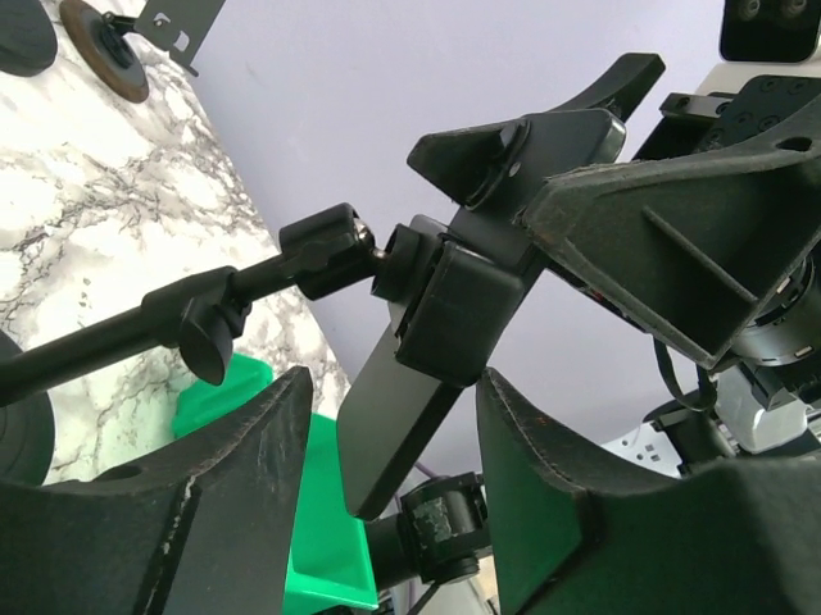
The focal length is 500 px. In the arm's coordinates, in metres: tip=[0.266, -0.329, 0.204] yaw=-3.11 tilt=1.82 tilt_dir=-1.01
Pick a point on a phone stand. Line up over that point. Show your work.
Phone stand: at (443, 308)
Where the gripper would land: (392, 377)
Error right in the picture ≈ -0.014 m, after correcting for the viewing angle (in raw pixels, the point is right of the landing spot)
Error up in the picture ≈ -0.009 m, after correcting for the viewing angle (in raw pixels, the point is above the landing spot)
Picture right, in the arm's axes = (cos(yaw), sin(yaw)) = (cos(-3.11), sin(-3.11)) = (-1.000, -0.032)
Picture up, in the arm's axes = (-sin(yaw), cos(yaw)) = (0.032, -1.000)
Move = error right * picture right + error up * picture up = -0.014 * (-1.000, -0.032) + (-0.009) * (0.032, -1.000) = (0.014, 0.009) m
Target = tip + move = (0.266, -0.329) + (0.014, 0.009) = (0.280, -0.320) m
Length of the move = sqrt(0.014^2 + 0.009^2) = 0.017 m
Already lined up (within 0.02 m)? 0.017 < 0.02, so yes
